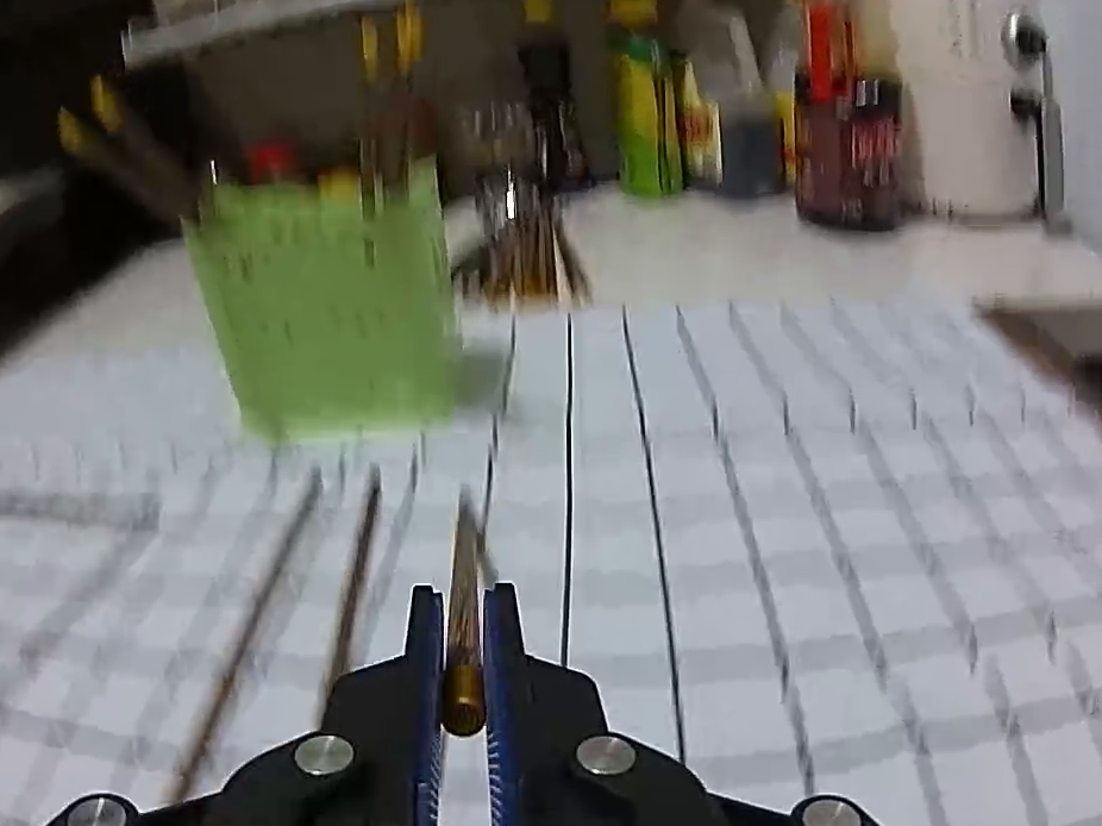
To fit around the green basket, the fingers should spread 138 mm.
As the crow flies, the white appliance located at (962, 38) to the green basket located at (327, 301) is 667 mm.
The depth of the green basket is 389 mm.
